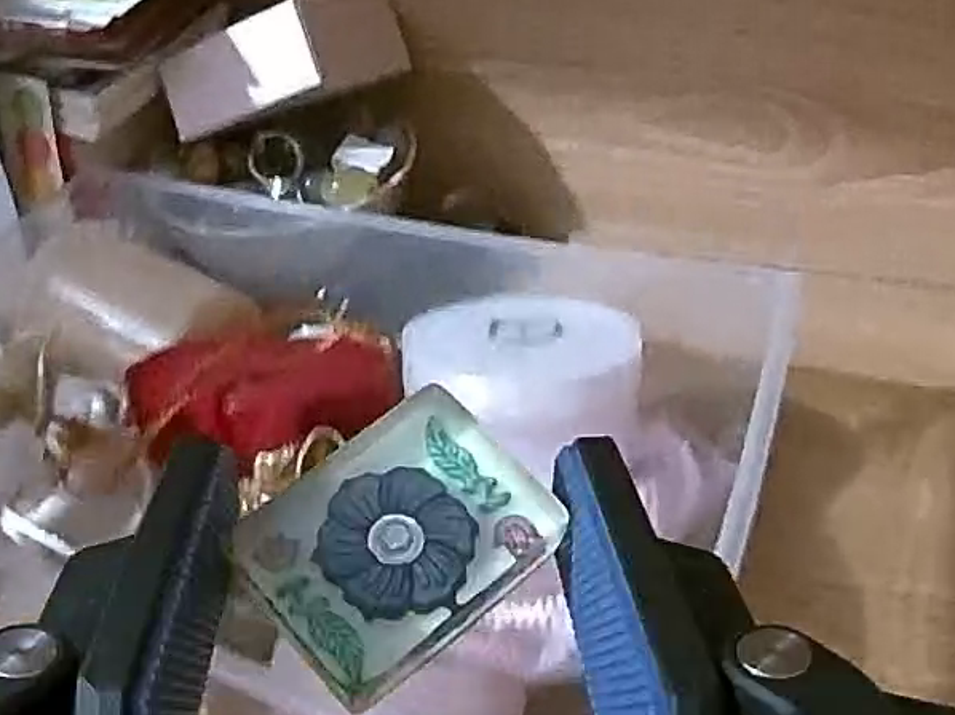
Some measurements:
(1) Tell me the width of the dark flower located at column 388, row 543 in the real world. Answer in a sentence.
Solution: It's about 0.7 inches across.
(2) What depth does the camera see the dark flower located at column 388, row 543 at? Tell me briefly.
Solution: 4.4 inches or so.
